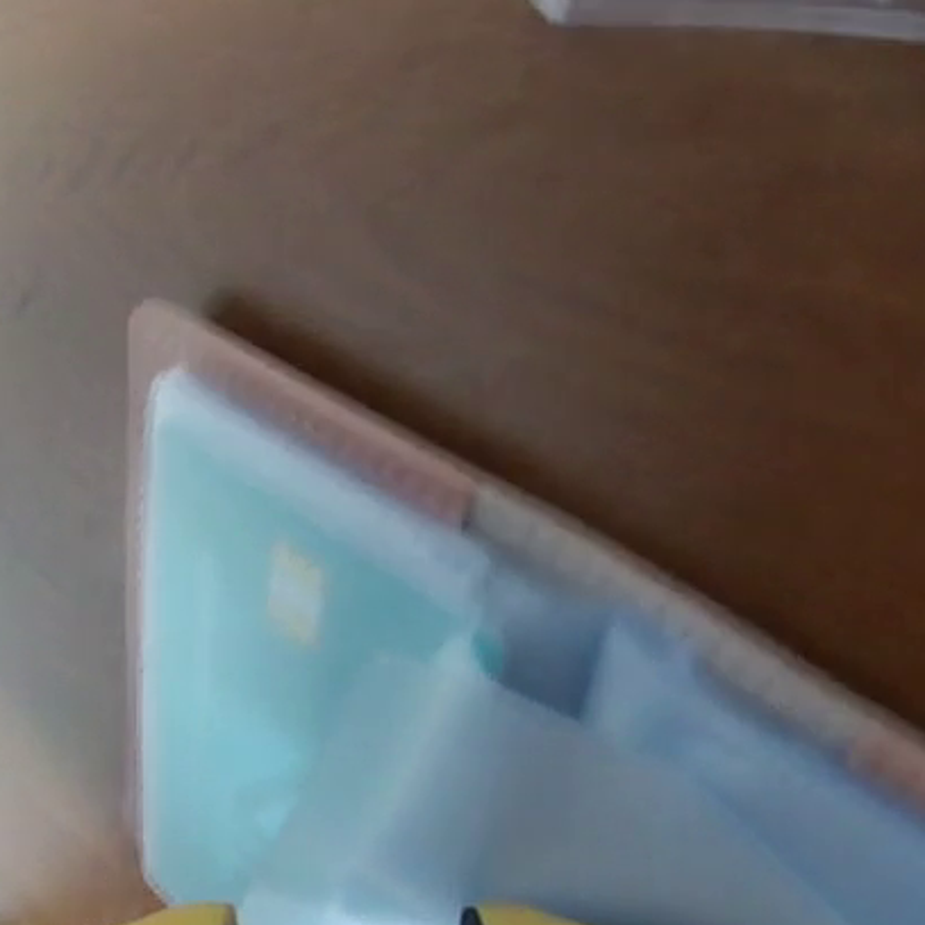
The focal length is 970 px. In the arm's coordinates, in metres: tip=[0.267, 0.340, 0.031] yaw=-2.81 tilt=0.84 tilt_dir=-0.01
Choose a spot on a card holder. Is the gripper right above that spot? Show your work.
Card holder: at (498, 544)
Going straight down, the gripper lands at: (488, 858)
Offset right in the picture: about -0.003 m
Offset up in the picture: about 0.036 m
Picture right, in the arm's axes = (cos(yaw), sin(yaw)) = (cos(-2.81), sin(-2.81)) = (-0.946, -0.326)
Picture up, in the arm's axes = (-sin(yaw), cos(yaw)) = (0.326, -0.946)
Move = offset right * picture right + offset up * picture up = -0.003 * (-0.946, -0.326) + 0.036 * (0.326, -0.946) = (0.015, -0.033) m
Goal = tip + move = (0.267, 0.340) + (0.015, -0.033) = (0.282, 0.307) m
Length of the move = sqrt(0.015^2 + (-0.033)^2) = 0.036 m
Lined up (within 0.02 m)? 0.036 >= 0.02, so no
